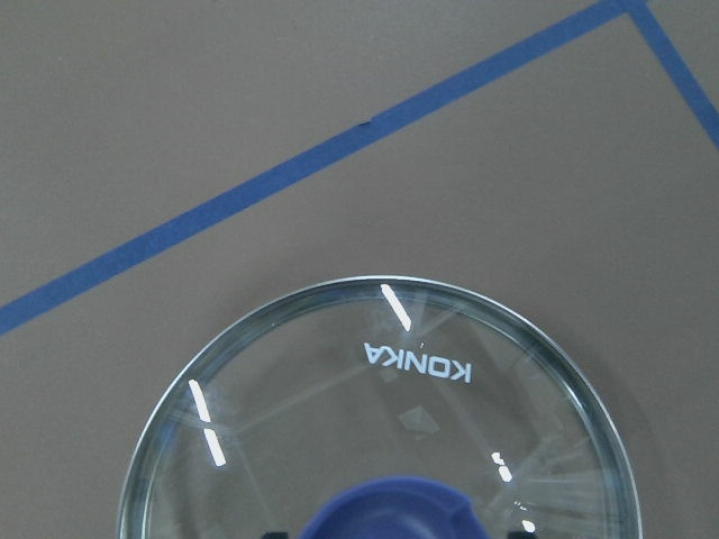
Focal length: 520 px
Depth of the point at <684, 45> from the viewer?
23.4 centimeters.
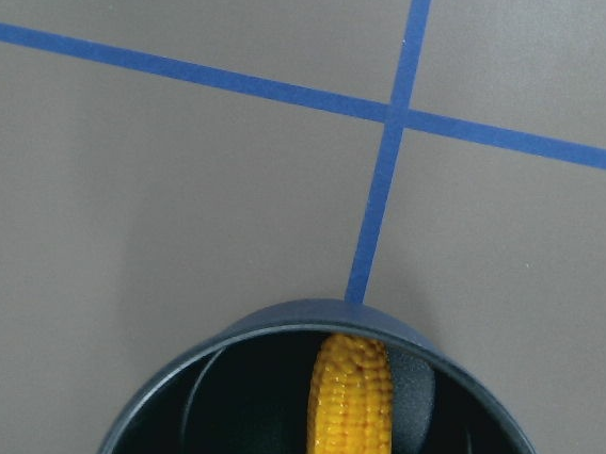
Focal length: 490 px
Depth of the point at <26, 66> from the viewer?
26.7 centimeters.
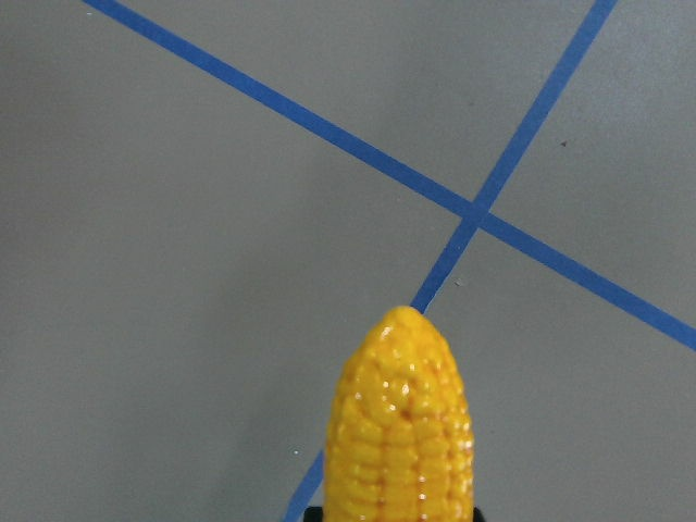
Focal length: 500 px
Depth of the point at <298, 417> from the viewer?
30.0 centimeters.
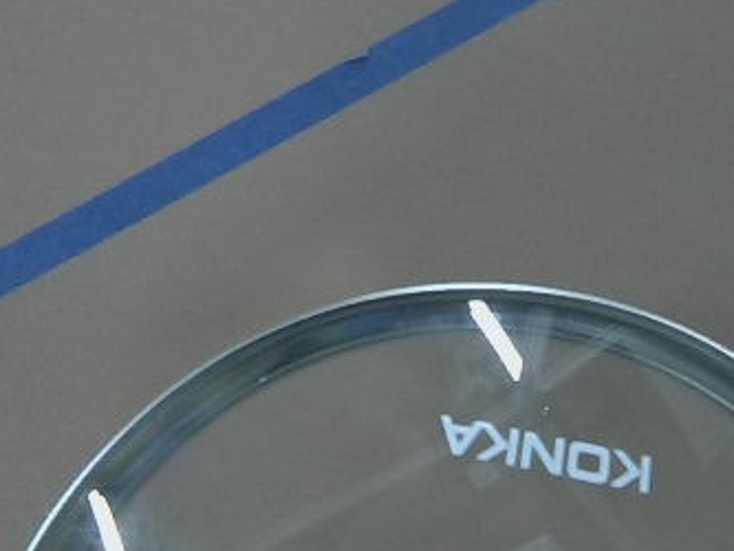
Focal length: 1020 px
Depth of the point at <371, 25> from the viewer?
24.6 centimeters.
